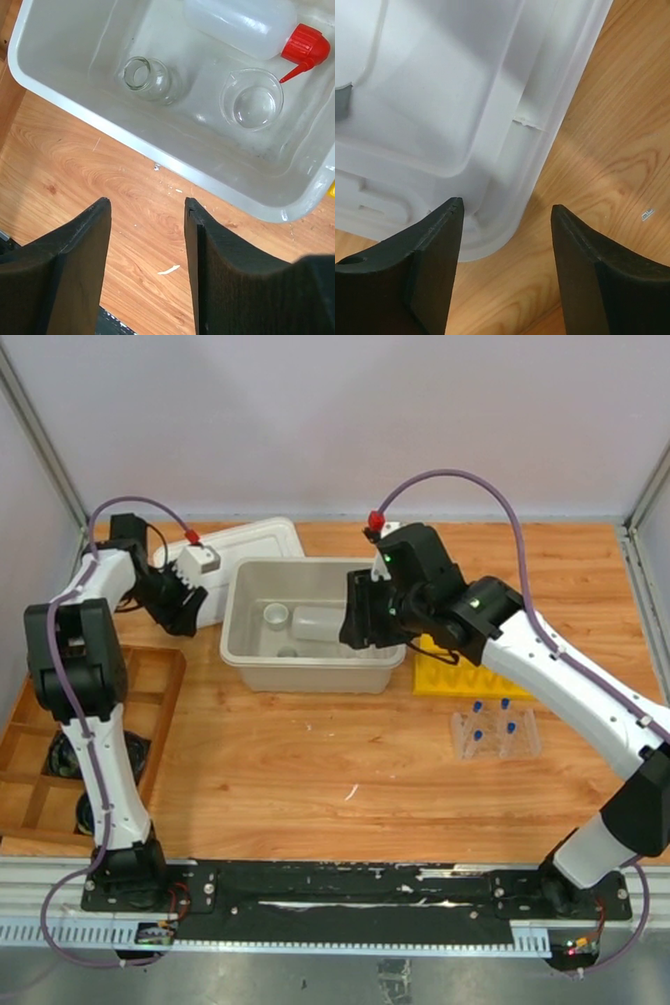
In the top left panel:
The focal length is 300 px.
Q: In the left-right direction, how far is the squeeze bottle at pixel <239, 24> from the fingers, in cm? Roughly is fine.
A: I'd say 9 cm to the right.
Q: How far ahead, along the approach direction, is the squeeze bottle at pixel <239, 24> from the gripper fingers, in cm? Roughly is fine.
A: 22 cm from the fingertips.
